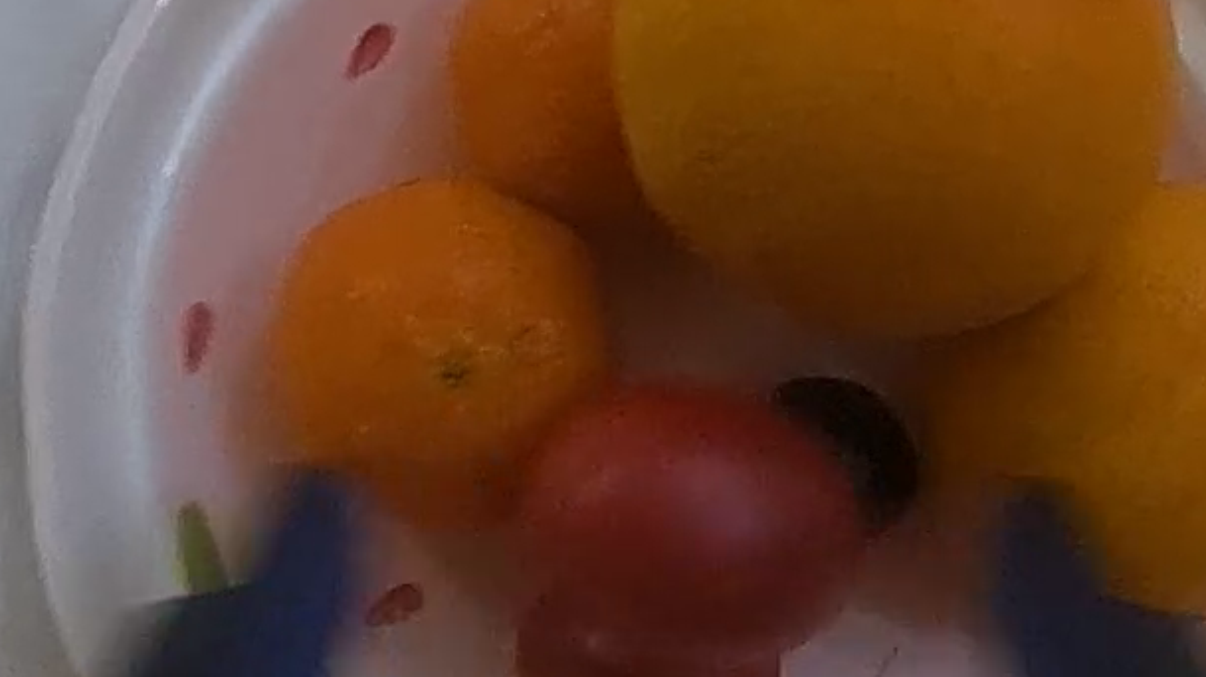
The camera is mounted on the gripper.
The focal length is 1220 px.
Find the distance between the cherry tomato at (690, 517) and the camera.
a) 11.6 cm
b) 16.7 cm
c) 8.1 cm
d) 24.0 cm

a)

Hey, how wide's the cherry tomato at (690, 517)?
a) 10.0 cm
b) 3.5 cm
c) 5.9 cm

b)

